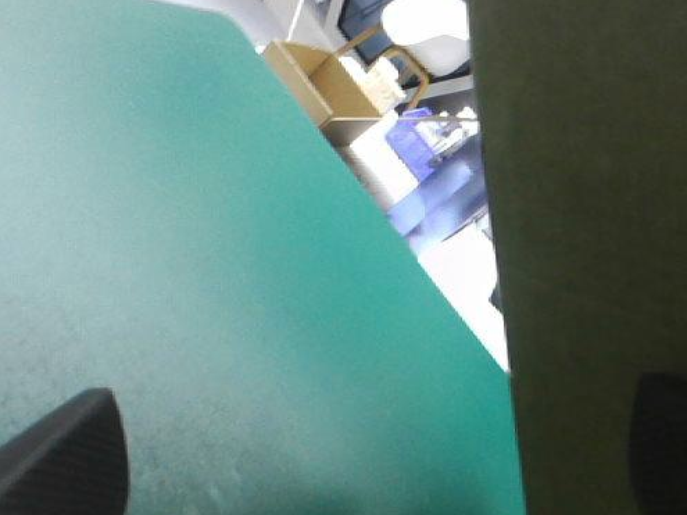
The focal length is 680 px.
i need the depth for point [78, 419]
Report lengths in mm. No need to be exact. -> 105 millimeters
How far away from the viewer does point [650, 468] sit (mm)? No need to be exact. -> 111 millimeters
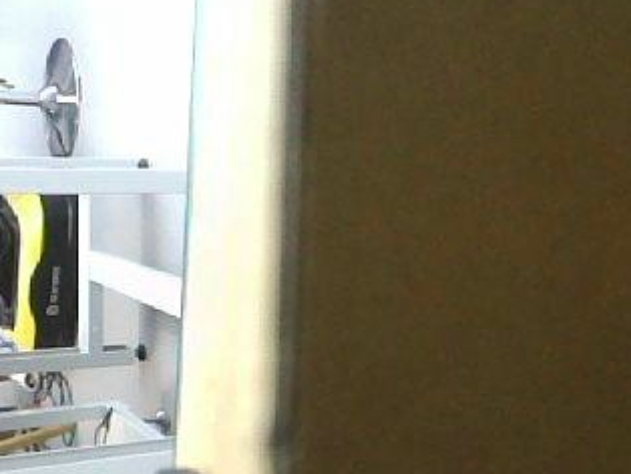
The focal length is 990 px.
i need the depth for point [117, 107]
Report lengths in mm. No need to be exact. -> 3058 millimeters
How far away from the viewer does point [171, 121] sit (mm)? No need to be exact. -> 2701 millimeters
